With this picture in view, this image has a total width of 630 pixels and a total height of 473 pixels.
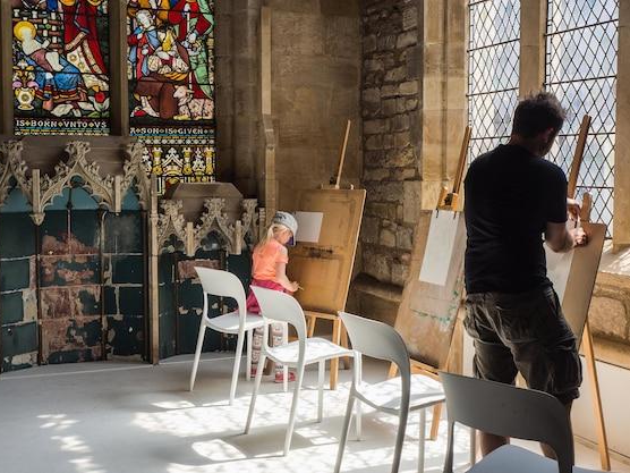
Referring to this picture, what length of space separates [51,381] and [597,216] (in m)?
3.65

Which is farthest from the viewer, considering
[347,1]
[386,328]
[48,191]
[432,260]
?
[347,1]

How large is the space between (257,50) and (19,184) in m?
2.12

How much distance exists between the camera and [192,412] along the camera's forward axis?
206 inches

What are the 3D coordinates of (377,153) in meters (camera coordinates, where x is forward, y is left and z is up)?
(7.06, -0.50, 0.65)

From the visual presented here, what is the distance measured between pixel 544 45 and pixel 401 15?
160 centimetres

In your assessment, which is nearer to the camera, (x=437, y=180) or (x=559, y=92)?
(x=559, y=92)

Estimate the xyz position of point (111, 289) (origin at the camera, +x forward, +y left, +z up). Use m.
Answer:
(6.57, 1.50, -0.39)

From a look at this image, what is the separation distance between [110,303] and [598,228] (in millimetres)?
3881

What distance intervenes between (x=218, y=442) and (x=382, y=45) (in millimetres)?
3640

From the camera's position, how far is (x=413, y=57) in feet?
21.3

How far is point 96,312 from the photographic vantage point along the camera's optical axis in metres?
6.55

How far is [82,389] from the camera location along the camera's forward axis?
5.76m

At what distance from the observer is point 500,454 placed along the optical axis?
2853mm

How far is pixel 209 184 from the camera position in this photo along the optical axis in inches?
267

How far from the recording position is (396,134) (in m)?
6.77

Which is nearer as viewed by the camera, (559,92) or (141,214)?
(559,92)

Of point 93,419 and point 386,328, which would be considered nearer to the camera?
point 386,328

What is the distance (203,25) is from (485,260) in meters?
4.52

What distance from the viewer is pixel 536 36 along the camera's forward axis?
5.33 metres

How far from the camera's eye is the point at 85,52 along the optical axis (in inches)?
273

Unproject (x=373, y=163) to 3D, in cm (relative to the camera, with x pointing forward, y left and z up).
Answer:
(714, -47, 58)

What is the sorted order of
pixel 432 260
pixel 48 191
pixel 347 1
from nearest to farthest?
pixel 432 260 < pixel 48 191 < pixel 347 1
